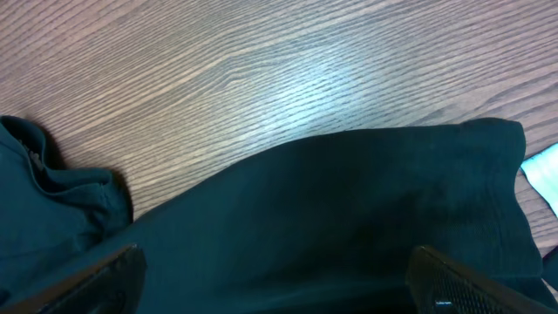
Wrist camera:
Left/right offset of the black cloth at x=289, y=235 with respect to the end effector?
1.0 centimeters right
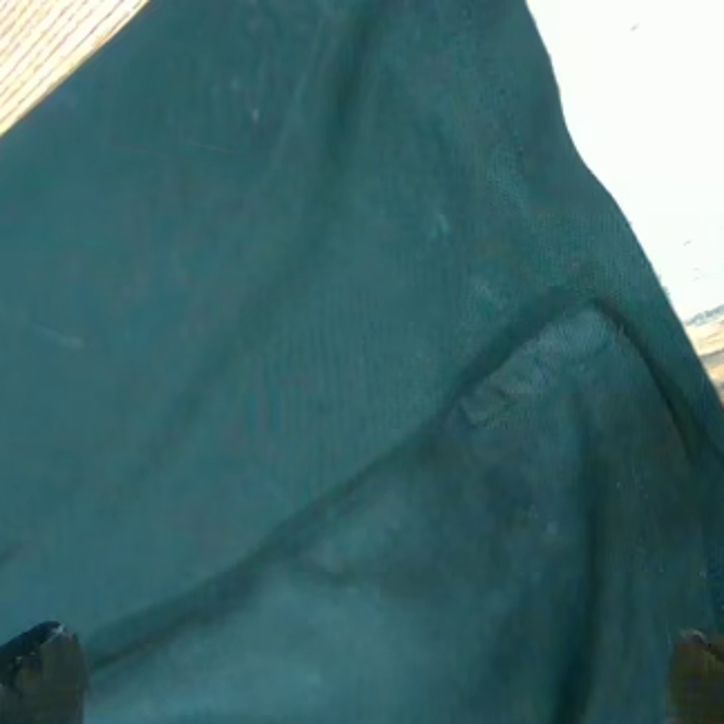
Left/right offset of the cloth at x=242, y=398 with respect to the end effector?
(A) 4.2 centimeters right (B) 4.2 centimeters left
(B) 4.2 centimeters left
